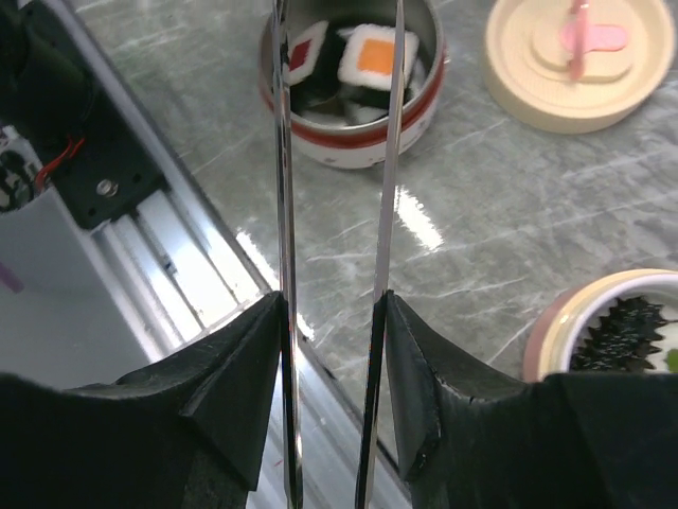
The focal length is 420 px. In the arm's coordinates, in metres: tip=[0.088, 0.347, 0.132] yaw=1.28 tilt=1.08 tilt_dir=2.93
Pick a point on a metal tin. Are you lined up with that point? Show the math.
Metal tin: pixel (352, 147)
Where the gripper would land if it went straight down: (368, 318)
Error right in the image ~ -0.005 m
Error up in the image ~ 0.099 m
Image right, in the arm's axes = (cos(yaw), sin(yaw)) = (cos(1.28), sin(1.28)) = (0.287, 0.958)
Image up, in the arm's axes = (-sin(yaw), cos(yaw)) = (-0.958, 0.287)
Move = error right * image right + error up * image up = -0.005 * (0.287, 0.958) + 0.099 * (-0.958, 0.287) = (-0.096, 0.024) m
Goal = tip + move = (0.088, 0.347) + (-0.096, 0.024) = (-0.008, 0.371) m
Length of the move = sqrt((-0.096)**2 + 0.024**2) = 0.099 m
Lined up (within 0.02 m)? 0.099 >= 0.02, so no
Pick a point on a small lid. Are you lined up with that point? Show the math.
Small lid: pixel (573, 64)
Where the gripper would land if it went straight down: (368, 318)
Error right in the image ~ 0.134 m
Error up in the image ~ 0.158 m
Image right, in the arm's axes = (cos(yaw), sin(yaw)) = (cos(1.28), sin(1.28)) = (0.287, 0.958)
Image up, in the arm's axes = (-sin(yaw), cos(yaw)) = (-0.958, 0.287)
Move = error right * image right + error up * image up = 0.134 * (0.287, 0.958) + 0.158 * (-0.958, 0.287) = (-0.113, 0.174) m
Goal = tip + move = (0.088, 0.347) + (-0.113, 0.174) = (-0.025, 0.521) m
Length of the move = sqrt((-0.113)**2 + 0.174**2) = 0.207 m
Lined up (within 0.02 m)? 0.207 >= 0.02, so no
